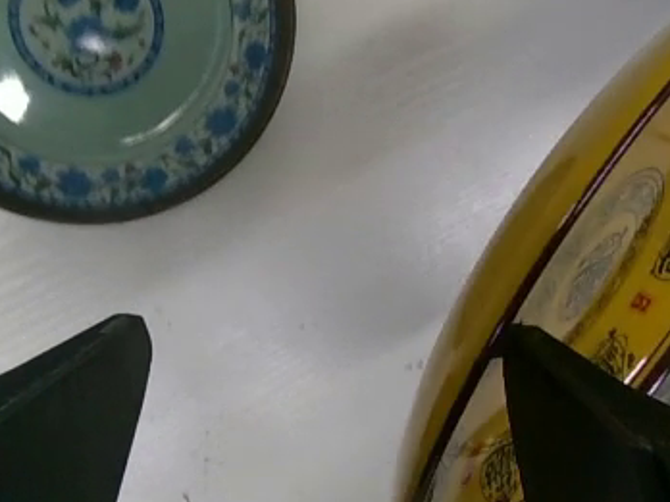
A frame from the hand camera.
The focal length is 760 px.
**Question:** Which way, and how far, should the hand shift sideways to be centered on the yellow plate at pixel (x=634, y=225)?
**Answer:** Looks like 7.7 cm right.

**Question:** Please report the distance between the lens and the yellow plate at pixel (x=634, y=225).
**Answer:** Close to 18.8 cm.

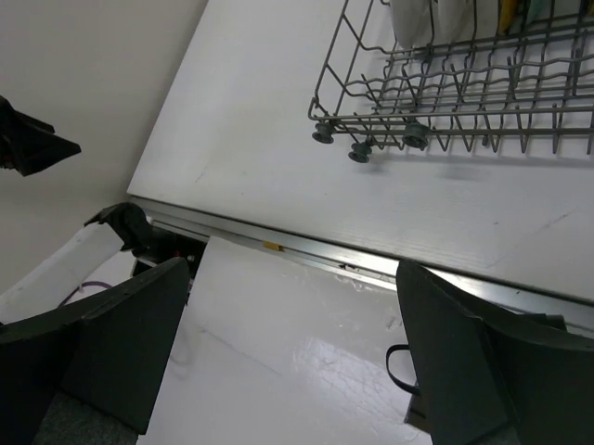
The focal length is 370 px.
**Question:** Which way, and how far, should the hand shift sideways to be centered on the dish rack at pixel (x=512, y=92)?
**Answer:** Looks like 25.1 cm right.

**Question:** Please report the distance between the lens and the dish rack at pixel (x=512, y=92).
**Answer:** Close to 43.0 cm.

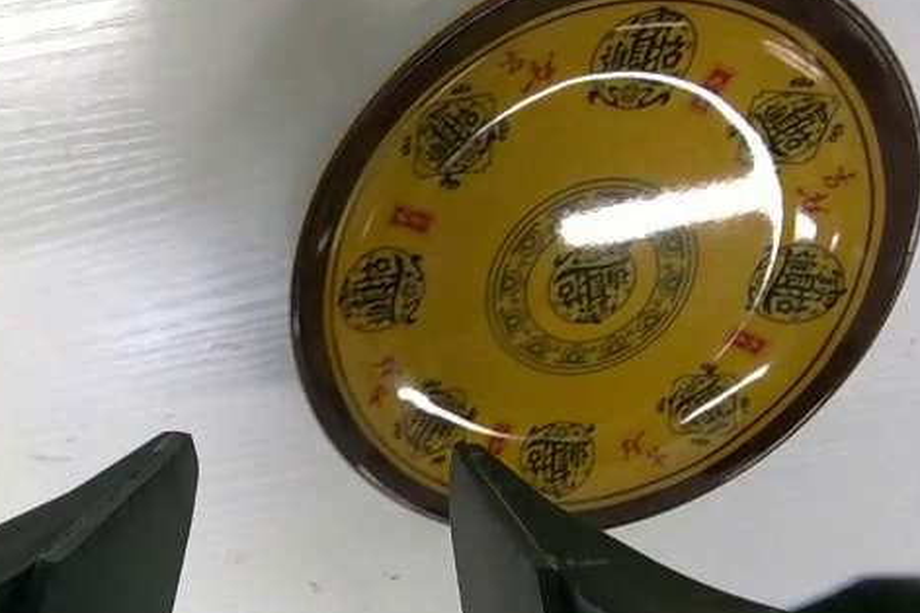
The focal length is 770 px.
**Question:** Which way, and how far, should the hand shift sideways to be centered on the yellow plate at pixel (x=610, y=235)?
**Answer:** Looks like 6.9 cm right.

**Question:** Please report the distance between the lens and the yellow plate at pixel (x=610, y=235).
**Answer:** Close to 18.6 cm.

